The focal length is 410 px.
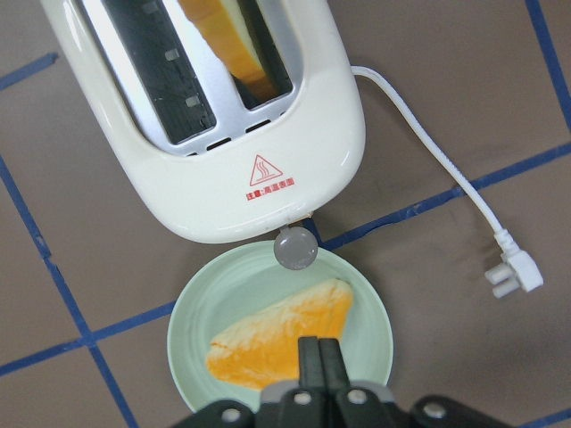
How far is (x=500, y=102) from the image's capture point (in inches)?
13.46

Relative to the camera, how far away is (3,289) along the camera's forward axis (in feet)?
1.279

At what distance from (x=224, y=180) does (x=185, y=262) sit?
0.636ft

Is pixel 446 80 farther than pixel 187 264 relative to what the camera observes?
No

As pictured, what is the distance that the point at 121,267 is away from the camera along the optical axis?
38.1cm

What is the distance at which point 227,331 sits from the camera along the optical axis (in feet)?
1.171

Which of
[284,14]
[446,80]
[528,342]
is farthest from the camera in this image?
[528,342]

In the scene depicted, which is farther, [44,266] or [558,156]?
[44,266]

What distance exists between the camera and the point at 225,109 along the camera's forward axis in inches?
8.05

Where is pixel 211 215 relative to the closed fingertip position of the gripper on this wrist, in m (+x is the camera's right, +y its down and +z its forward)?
(-0.051, -0.058, 0.050)

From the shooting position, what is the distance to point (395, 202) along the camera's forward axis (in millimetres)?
359

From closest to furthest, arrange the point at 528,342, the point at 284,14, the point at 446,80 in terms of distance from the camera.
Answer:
the point at 284,14 < the point at 446,80 < the point at 528,342

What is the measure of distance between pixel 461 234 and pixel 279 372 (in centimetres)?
19.6

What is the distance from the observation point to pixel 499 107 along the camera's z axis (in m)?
0.343

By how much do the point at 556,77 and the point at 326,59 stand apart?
249 mm

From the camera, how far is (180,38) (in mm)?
201

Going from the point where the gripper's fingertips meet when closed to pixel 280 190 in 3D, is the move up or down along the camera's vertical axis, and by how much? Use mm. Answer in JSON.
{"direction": "up", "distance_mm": 70}

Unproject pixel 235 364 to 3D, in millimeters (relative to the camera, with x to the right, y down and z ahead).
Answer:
(-46, 129, 347)

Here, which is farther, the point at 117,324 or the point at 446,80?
the point at 117,324

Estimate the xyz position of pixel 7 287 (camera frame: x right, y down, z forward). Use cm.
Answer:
(-26.9, 7.3, 38.9)

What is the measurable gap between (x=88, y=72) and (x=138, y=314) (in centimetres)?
25.3

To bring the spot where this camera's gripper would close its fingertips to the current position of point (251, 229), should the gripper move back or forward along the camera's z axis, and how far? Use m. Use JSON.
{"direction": "forward", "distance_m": 0.052}

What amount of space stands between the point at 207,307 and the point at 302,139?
229 mm

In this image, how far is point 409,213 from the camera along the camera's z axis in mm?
360

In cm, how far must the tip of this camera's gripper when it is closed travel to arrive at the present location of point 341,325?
19.3

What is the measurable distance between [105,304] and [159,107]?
248 millimetres

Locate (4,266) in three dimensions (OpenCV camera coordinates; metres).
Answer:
(-0.270, 0.052, 0.386)
